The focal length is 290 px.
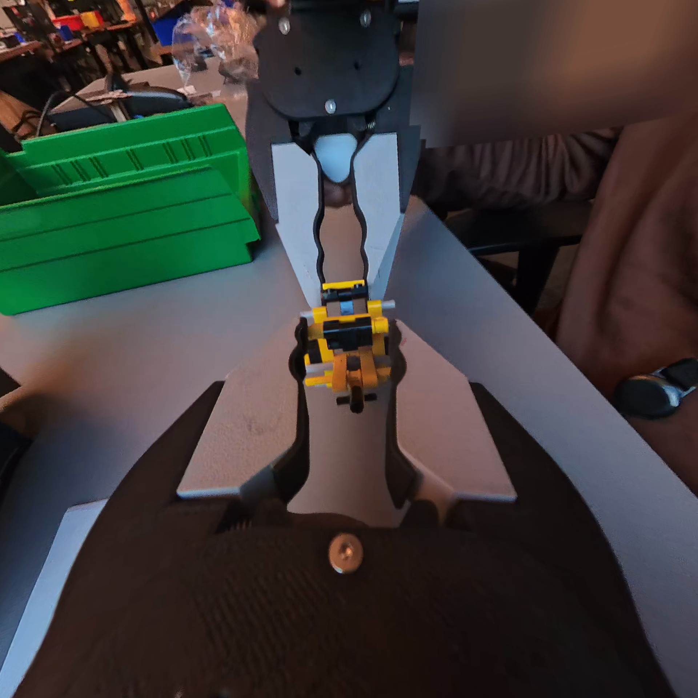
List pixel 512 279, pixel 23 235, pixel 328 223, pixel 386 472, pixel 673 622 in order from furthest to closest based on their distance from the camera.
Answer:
pixel 512 279 > pixel 328 223 > pixel 23 235 > pixel 673 622 > pixel 386 472

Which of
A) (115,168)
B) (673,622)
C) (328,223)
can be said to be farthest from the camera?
(115,168)

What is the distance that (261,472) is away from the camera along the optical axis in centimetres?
6.7

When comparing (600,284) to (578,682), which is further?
(600,284)

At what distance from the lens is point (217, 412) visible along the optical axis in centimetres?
8.2

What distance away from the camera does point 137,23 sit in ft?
11.880

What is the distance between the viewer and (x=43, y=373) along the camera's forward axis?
254 millimetres

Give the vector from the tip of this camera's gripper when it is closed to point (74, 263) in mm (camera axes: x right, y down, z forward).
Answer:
(-260, -66, 126)

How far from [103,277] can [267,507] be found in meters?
0.348

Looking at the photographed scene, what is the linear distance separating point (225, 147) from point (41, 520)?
43.3 centimetres

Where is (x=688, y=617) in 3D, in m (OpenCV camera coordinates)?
(0.146, 0.115, 0.126)

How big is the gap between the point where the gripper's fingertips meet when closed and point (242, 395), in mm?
78

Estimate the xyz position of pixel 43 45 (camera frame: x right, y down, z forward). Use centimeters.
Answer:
(-260.3, -258.4, 249.7)

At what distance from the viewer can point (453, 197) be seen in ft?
1.080

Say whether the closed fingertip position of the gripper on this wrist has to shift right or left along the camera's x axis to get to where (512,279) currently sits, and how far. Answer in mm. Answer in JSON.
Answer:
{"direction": "right", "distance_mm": 324}

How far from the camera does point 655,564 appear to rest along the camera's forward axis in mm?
138

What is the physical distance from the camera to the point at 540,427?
0.182 metres

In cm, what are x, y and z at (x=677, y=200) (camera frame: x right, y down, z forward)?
(23.4, -10.6, 20.9)

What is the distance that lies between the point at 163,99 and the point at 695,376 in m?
0.839

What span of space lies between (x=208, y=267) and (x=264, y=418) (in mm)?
289

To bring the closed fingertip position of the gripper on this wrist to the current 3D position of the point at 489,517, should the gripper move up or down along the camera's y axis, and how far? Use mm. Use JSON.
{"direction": "down", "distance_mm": 49}

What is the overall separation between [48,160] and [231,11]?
1.195 ft

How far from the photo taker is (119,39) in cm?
362.7

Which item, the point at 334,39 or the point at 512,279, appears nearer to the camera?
the point at 334,39

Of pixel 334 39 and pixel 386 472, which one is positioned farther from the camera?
pixel 334 39

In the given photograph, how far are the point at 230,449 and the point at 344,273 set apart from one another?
248 millimetres

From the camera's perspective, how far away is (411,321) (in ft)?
0.814
